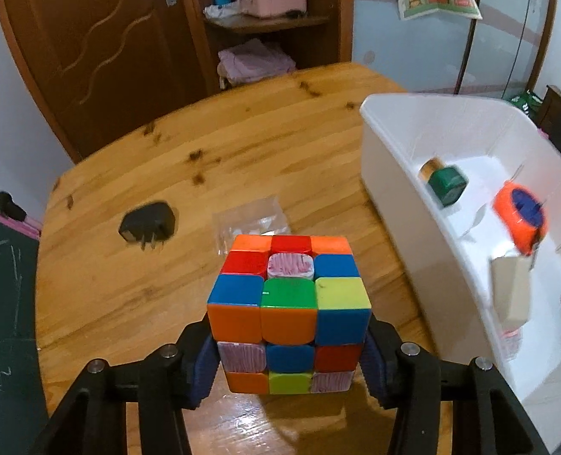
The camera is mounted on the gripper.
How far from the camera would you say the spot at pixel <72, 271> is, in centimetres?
24.3 centimetres

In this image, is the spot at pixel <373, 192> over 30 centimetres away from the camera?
no

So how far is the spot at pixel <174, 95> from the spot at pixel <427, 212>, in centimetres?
138.2 centimetres

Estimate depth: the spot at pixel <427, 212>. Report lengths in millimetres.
148 millimetres

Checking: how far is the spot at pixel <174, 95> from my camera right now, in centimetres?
116.0 centimetres

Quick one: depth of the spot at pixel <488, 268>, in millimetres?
166 millimetres

